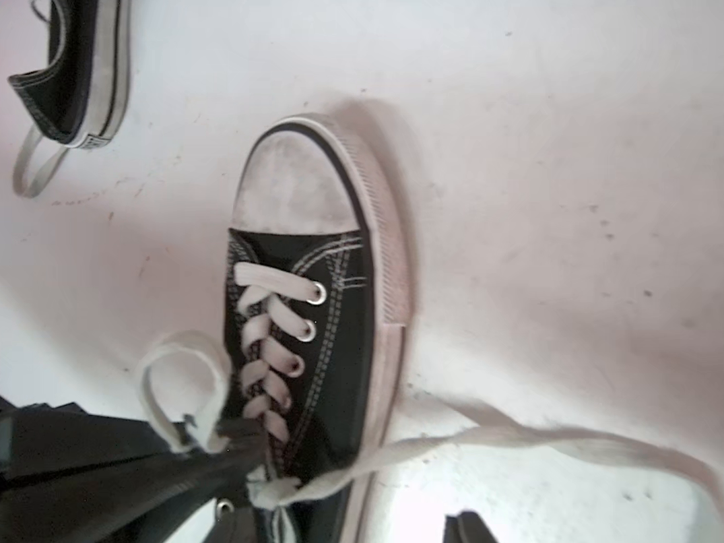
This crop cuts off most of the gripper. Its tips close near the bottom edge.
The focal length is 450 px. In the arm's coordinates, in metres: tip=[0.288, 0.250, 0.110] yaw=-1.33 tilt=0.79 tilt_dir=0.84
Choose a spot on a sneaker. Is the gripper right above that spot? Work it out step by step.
Sneaker: at (75, 94)
Spot straight below the gripper: (481, 458)
Offset right in the picture ≈ -0.256 m
Offset up in the picture ≈ 0.198 m
Picture right, in the arm's axes = (cos(yaw), sin(yaw)) = (cos(-1.33), sin(-1.33)) = (0.238, -0.971)
Picture up, in the arm's axes = (-sin(yaw), cos(yaw)) = (0.971, 0.238)
Move = offset right × picture right + offset up × picture up = -0.256 × (0.238, -0.971) + 0.198 × (0.971, 0.238) = (0.131, 0.296) m
Goal = tip + move = (0.288, 0.250) + (0.131, 0.296) = (0.419, 0.546) m
Distance to move = √(0.131² + 0.296²) = 0.324 m
Lined up (within 0.02 m)? 0.324 ≥ 0.02, so no
